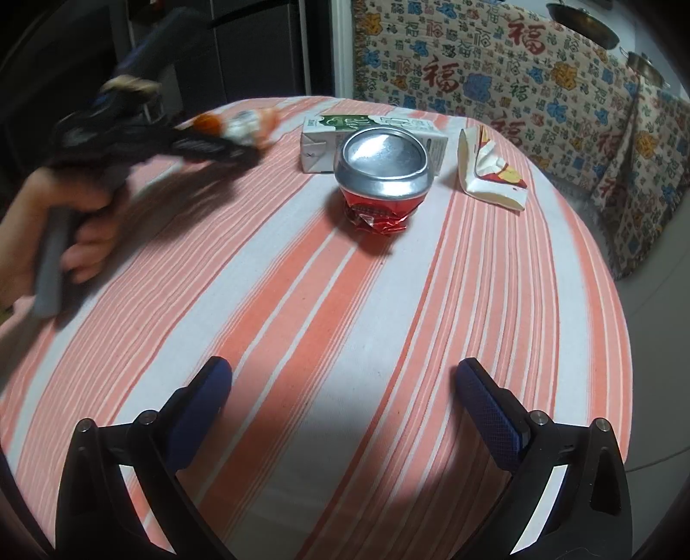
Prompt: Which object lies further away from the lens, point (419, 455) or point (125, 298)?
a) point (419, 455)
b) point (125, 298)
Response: b

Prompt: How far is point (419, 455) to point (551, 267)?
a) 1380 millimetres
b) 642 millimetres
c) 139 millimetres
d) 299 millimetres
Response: c

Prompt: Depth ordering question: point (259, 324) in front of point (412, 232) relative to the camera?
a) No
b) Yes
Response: b

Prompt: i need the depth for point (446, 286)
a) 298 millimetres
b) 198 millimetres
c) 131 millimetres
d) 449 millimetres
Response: c

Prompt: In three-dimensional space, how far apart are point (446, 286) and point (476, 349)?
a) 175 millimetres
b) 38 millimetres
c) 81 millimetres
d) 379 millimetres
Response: b

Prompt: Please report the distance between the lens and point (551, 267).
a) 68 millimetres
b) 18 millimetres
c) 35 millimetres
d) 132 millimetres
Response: d

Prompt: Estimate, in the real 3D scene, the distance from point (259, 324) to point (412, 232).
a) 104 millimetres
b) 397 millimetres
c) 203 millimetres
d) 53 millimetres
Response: a

